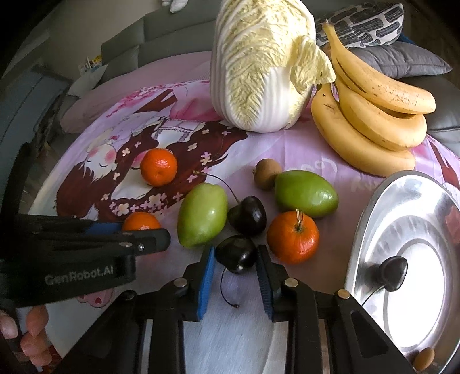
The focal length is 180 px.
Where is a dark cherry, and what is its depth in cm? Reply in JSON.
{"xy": [237, 253], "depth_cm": 11.3}
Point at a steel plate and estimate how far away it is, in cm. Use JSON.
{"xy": [371, 218], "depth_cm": 9.7}
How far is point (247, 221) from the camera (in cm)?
12.9
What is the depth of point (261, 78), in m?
0.126
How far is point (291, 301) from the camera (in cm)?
6.9
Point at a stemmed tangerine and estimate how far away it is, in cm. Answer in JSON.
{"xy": [293, 237], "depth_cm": 10.7}
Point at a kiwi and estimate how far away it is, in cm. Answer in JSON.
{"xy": [265, 174], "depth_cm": 14.6}
